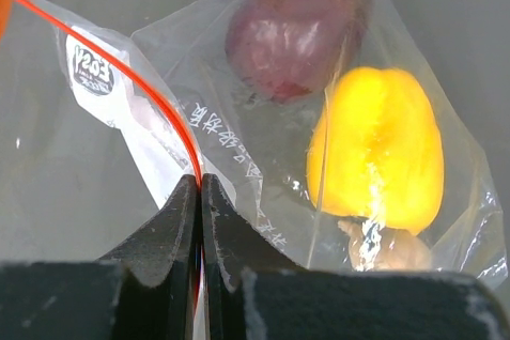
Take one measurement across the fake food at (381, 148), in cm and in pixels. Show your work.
True size ≈ 8.4 cm
Edge pixels: (365, 217), (401, 69)
Apparent size = √((401 - 365)² + (217 - 69)²) = 152 px
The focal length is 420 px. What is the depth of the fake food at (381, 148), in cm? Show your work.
Depth = focal length × true size / apparent size = 420 × 8.4 / 152 = 23.2 cm
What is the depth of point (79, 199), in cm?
30.1
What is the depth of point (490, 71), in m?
0.27
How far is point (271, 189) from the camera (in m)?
0.28
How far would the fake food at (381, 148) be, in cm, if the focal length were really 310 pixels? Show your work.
Depth = focal length × true size / apparent size = 310 × 8.4 / 152 = 17.1 cm
